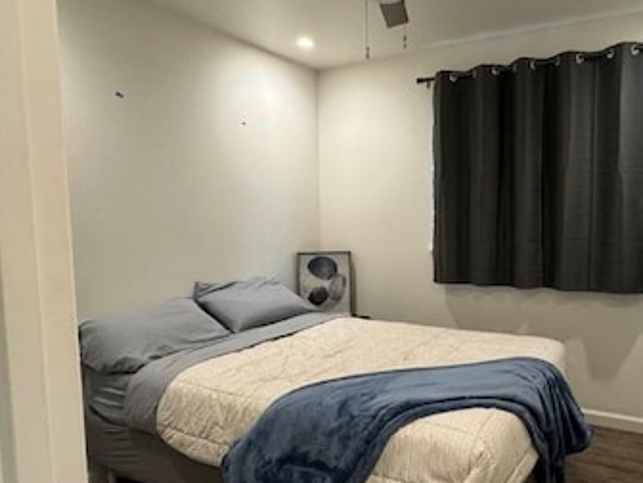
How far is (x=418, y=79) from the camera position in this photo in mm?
3637

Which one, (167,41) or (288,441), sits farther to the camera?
(167,41)

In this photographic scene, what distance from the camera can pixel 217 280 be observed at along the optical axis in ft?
11.6

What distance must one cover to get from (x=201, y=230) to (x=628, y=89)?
290 cm

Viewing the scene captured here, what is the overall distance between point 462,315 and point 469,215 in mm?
774

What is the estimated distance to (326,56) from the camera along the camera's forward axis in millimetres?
3882

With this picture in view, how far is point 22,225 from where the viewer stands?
0.58 metres

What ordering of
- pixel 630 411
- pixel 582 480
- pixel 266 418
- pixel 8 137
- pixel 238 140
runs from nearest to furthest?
pixel 8 137 → pixel 266 418 → pixel 582 480 → pixel 630 411 → pixel 238 140

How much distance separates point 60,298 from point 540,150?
3062mm

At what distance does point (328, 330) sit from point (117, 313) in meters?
1.16

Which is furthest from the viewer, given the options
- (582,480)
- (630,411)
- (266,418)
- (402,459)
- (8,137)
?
(630,411)

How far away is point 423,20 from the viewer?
119 inches

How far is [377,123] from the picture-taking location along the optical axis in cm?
392

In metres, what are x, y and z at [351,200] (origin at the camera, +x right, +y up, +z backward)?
(0.30, 0.35, -4.14)

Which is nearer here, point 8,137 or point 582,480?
point 8,137

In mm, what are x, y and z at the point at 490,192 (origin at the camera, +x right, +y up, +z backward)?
(1226, 349, -3248)

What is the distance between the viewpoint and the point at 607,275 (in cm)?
277

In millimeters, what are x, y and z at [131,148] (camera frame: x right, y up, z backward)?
(-1042, 534, -3080)

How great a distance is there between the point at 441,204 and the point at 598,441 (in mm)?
1918

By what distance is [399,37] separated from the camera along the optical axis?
338cm

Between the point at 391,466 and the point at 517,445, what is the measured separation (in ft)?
1.52

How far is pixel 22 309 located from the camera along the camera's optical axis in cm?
58

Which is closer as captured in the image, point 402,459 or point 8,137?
point 8,137
